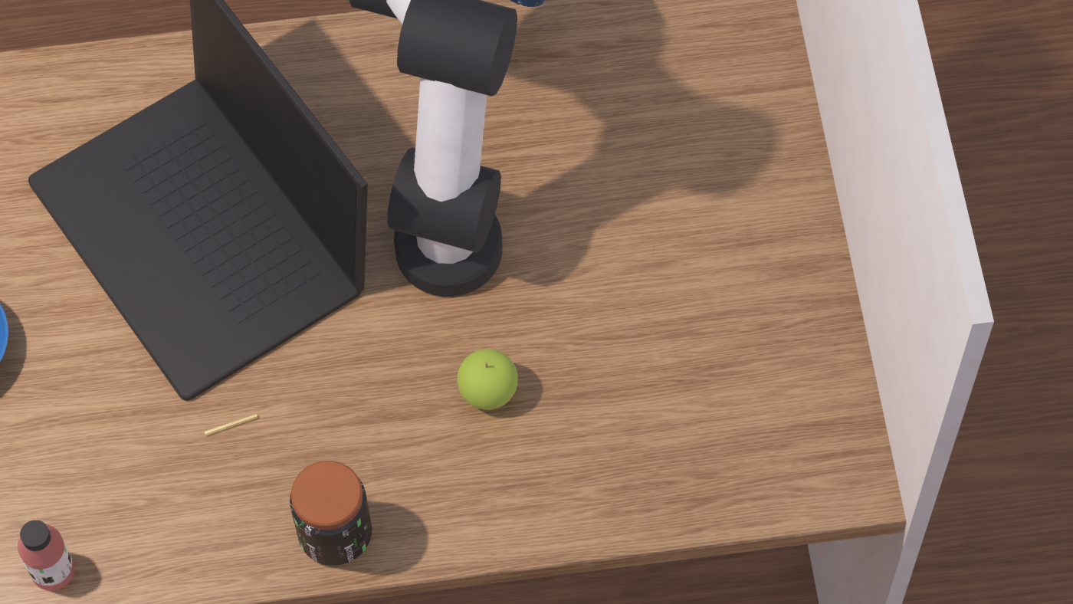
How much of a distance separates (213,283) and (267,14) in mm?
1140

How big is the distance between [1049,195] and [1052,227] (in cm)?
5.4

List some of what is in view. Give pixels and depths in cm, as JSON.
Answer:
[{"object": "laptop", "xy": [215, 212], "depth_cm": 291.6}]

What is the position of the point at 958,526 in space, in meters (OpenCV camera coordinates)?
(0.589, 0.313, 3.516)

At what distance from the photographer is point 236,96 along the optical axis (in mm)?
2898

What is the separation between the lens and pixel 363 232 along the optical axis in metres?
2.763

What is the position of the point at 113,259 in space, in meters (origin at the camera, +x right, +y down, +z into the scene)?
(-0.486, -0.049, 2.889)

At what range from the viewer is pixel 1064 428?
3.583 meters

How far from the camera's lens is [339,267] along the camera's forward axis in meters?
2.881

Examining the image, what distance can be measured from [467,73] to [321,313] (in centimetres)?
39.3

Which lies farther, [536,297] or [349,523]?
[536,297]

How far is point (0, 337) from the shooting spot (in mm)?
2831

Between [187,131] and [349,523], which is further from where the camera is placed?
[187,131]

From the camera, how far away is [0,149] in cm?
297.3

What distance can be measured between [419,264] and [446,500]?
10.97 inches

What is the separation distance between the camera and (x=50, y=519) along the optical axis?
275.4 cm

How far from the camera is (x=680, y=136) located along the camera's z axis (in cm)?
297.0
